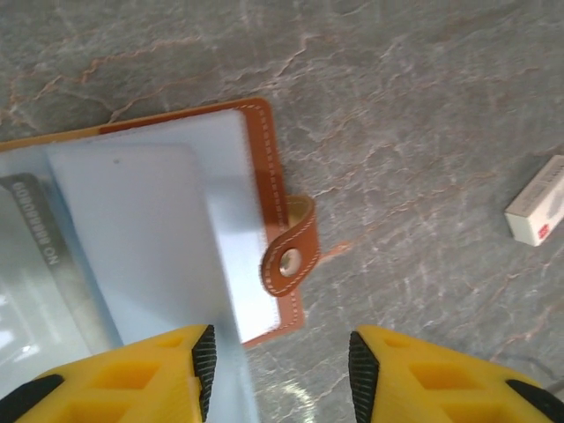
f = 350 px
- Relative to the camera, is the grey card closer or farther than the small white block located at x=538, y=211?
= closer
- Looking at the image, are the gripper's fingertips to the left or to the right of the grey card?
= right
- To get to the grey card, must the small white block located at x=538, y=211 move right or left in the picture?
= left
